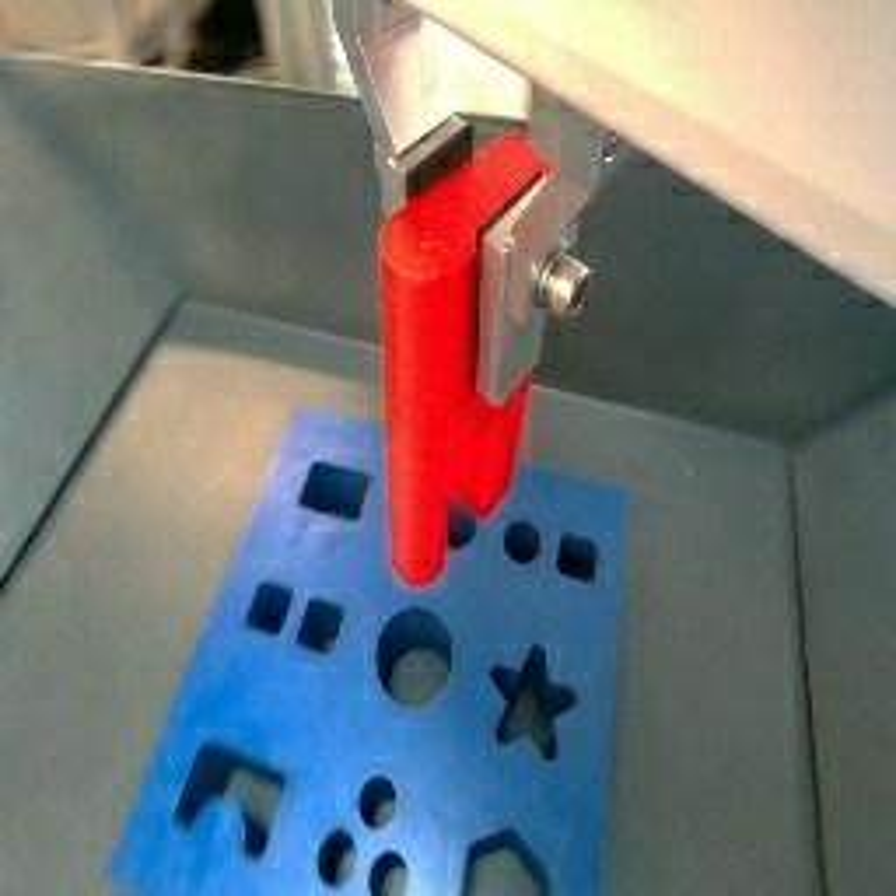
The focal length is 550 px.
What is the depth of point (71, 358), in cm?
44.4
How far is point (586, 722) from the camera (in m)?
0.283
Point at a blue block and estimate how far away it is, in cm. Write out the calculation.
Pixel: (313, 743)
Edge pixels: (196, 652), (612, 678)
Span in pixels = sqrt((612 - 196)^2 + (678 - 652)^2) = 417 px
True span ≈ 23.2 cm
Depth = focal length * true span / span in pixels = 550 * 23.2 / 417 = 30.6 cm
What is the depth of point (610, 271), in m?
0.390
